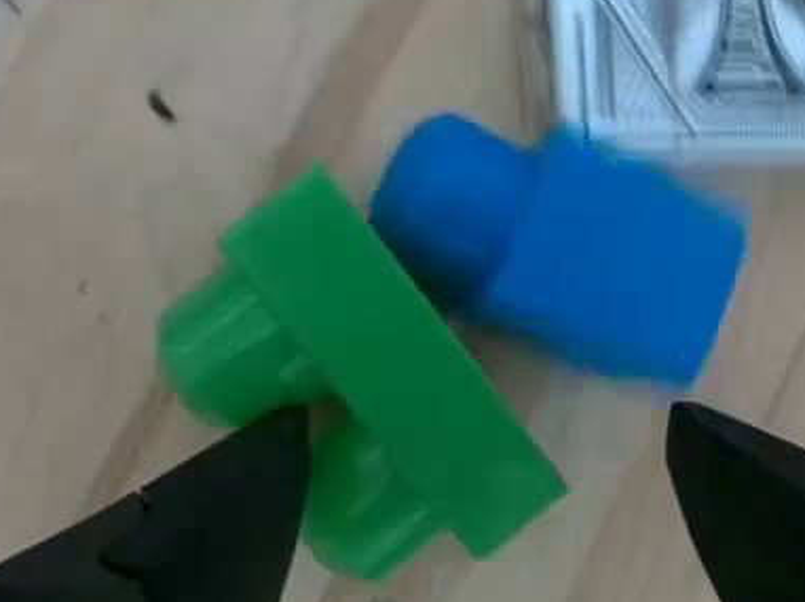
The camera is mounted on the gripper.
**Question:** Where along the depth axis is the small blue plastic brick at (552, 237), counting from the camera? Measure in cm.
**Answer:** 10

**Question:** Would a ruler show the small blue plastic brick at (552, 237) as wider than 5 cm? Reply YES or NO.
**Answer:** NO.

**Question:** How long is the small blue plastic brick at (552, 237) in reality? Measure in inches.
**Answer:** 2

